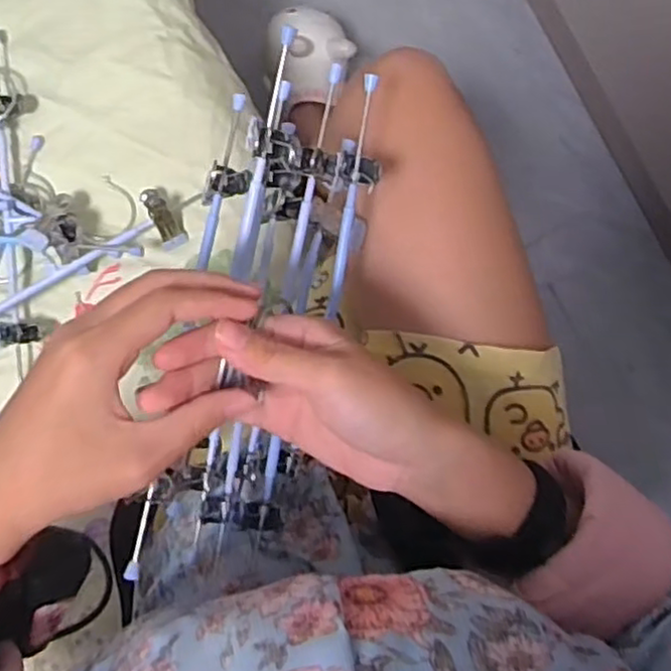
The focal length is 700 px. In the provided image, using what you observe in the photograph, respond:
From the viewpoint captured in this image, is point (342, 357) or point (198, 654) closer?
point (198, 654)

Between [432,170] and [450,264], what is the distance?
6.2cm

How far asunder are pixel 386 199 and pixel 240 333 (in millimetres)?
177

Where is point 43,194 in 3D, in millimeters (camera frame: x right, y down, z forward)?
(-237, -115, 578)

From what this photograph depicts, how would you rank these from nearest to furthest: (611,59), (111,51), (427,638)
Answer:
1. (427,638)
2. (111,51)
3. (611,59)

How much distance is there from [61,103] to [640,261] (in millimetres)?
822

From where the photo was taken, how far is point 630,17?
2.783 ft

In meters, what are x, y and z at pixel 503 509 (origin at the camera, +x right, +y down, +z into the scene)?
(0.084, 0.087, 0.349)

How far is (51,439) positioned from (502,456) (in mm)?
207

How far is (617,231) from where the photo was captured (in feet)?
3.427

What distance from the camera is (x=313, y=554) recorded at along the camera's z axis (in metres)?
0.422

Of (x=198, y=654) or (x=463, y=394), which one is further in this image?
(x=463, y=394)

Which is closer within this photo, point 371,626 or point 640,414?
point 371,626

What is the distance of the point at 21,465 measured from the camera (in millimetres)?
300

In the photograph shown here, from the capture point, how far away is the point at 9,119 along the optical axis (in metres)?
0.571

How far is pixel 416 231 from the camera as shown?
0.443 meters

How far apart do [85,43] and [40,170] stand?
0.360ft

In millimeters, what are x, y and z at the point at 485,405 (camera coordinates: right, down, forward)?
(94, 44, 436)

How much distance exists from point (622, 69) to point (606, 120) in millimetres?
97

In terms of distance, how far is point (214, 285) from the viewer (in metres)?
0.327

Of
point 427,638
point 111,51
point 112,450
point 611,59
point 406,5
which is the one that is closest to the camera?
point 427,638

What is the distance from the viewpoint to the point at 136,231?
1.848 ft

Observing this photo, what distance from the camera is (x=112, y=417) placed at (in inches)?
11.71
